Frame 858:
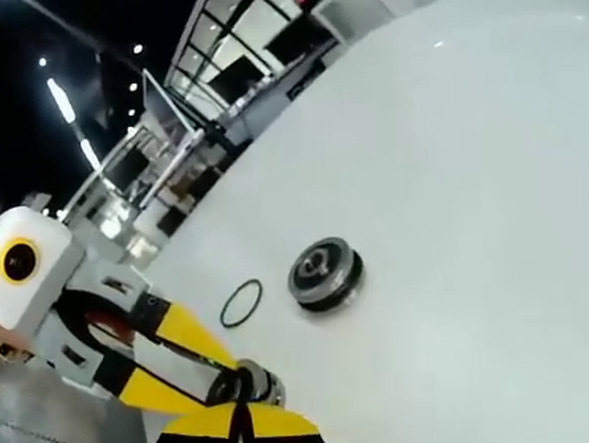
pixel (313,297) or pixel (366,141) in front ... pixel (313,297)
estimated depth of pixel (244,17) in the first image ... 3275 mm
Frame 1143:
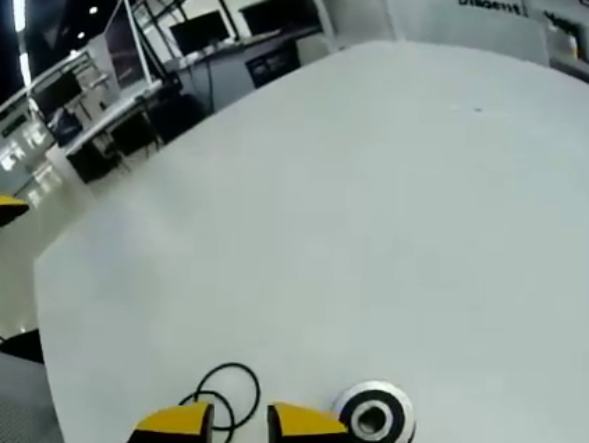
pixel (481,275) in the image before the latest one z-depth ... 109 mm
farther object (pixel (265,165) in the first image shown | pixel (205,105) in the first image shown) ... pixel (205,105) in the first image shown
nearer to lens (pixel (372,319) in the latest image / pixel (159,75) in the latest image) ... pixel (372,319) in the latest image
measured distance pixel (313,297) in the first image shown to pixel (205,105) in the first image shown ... 5355 mm
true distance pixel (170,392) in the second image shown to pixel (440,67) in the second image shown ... 725 mm
